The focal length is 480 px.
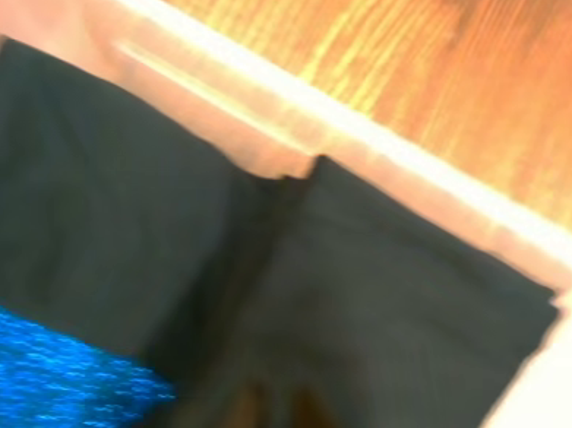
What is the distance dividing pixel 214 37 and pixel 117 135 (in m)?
0.127

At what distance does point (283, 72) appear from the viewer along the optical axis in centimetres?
32.5

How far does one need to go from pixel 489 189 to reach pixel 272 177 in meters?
0.150

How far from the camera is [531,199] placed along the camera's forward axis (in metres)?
0.333

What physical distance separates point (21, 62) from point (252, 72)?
14.7 cm

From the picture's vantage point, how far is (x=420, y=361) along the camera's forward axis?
232 millimetres

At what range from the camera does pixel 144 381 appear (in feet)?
0.781

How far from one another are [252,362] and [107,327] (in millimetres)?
70

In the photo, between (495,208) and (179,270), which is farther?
(495,208)

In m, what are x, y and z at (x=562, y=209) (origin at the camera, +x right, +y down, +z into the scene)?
(0.193, -0.003, 0.335)

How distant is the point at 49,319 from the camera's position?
8.35 inches

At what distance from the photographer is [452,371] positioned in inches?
9.23

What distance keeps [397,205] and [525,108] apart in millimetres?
163

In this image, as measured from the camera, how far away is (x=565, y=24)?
354 mm

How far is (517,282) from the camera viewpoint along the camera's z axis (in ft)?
0.790

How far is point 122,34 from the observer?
316 mm

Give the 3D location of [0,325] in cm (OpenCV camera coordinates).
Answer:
(-14.6, 5.7, 23.6)

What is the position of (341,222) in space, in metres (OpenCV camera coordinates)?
(0.028, 0.005, 0.240)

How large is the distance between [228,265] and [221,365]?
0.053m

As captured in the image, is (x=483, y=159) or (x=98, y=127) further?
(x=483, y=159)

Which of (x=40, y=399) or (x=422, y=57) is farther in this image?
(x=422, y=57)
